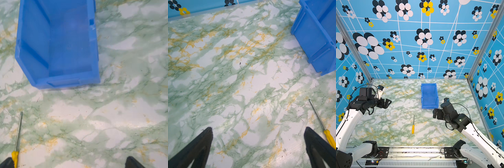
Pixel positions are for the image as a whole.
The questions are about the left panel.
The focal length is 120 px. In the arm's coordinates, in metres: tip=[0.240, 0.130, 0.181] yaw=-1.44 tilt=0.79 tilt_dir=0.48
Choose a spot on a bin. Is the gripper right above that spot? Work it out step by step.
Bin: at (33, 33)
Spot straight below the gripper: (91, 143)
Offset right in the image ≈ -0.114 m
Offset up in the image ≈ 0.233 m
Image right, in the arm's axes = (cos(yaw), sin(yaw)) = (cos(-1.44), sin(-1.44)) = (0.130, -0.991)
Image up, in the arm's axes = (-sin(yaw), cos(yaw)) = (0.991, 0.130)
Move = offset right * image right + offset up * image up = -0.114 * (0.130, -0.991) + 0.233 * (0.991, 0.130) = (0.216, 0.143) m
Goal = tip + move = (0.240, 0.130) + (0.216, 0.143) = (0.456, 0.273) m
Length of the move = sqrt(0.216^2 + 0.143^2) = 0.259 m
Lined up (within 0.02 m)? 0.259 >= 0.02, so no
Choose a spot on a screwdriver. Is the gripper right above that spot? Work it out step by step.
Screwdriver: at (17, 138)
Spot straight below the gripper: (91, 143)
Offset right in the image ≈ -0.190 m
Offset up in the image ≈ 0.007 m
Image right, in the arm's axes = (cos(yaw), sin(yaw)) = (cos(-1.44), sin(-1.44)) = (0.130, -0.991)
Image up, in the arm's axes = (-sin(yaw), cos(yaw)) = (0.991, 0.130)
Move = offset right * image right + offset up * image up = -0.190 * (0.130, -0.991) + 0.007 * (0.991, 0.130) = (-0.018, 0.189) m
Goal = tip + move = (0.240, 0.130) + (-0.018, 0.189) = (0.222, 0.319) m
Length of the move = sqrt((-0.018)^2 + 0.189^2) = 0.190 m
Lined up (within 0.02 m)? 0.190 >= 0.02, so no
